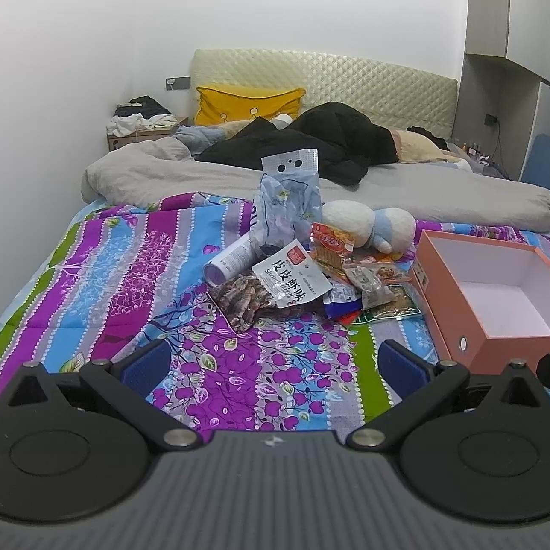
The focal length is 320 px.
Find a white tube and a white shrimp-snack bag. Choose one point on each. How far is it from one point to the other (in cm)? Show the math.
White tube: at (230, 260), depth ≈ 57.4 cm
White shrimp-snack bag: at (291, 278), depth ≈ 55.1 cm
Difference in the image plane ≈ 11.1 cm
Depth difference = 57.4 - 55.1 = 2.3 cm
Straight-line distance = sqrt(difference in the image plane^2 + depth difference^2) = sqrt(11.1^2 + 2.3^2) = 11.3 cm
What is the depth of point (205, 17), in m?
1.549
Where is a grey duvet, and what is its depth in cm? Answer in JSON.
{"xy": [446, 192], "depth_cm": 90.8}
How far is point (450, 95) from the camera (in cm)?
173.6
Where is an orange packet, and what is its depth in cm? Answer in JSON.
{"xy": [329, 247], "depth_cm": 61.8}
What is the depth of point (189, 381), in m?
0.399
